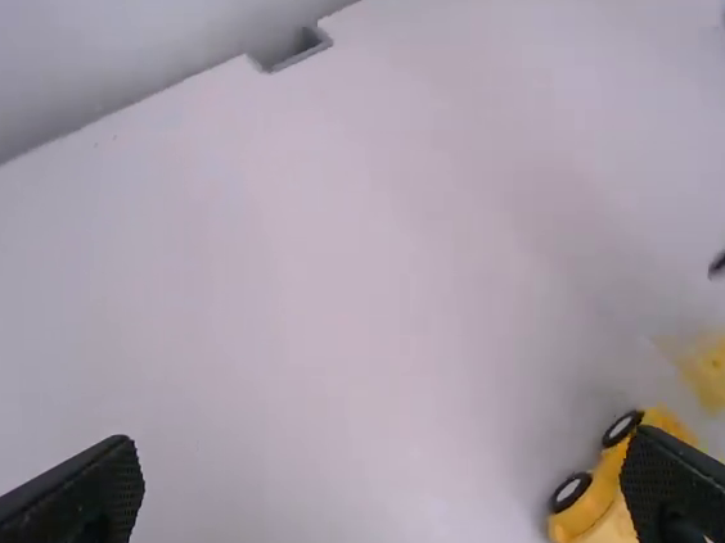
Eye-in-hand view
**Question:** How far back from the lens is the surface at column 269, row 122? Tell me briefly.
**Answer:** Close to 36.6 centimeters.

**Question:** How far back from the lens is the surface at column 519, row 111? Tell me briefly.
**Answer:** Close to 39.0 centimeters.

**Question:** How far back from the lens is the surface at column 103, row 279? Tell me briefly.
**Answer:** Close to 30.2 centimeters.

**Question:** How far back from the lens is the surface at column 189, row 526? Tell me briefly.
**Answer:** Close to 24.6 centimeters.

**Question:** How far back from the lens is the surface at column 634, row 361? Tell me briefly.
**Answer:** Close to 30.2 centimeters.

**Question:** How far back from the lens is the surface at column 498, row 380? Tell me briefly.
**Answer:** Close to 29.0 centimeters.

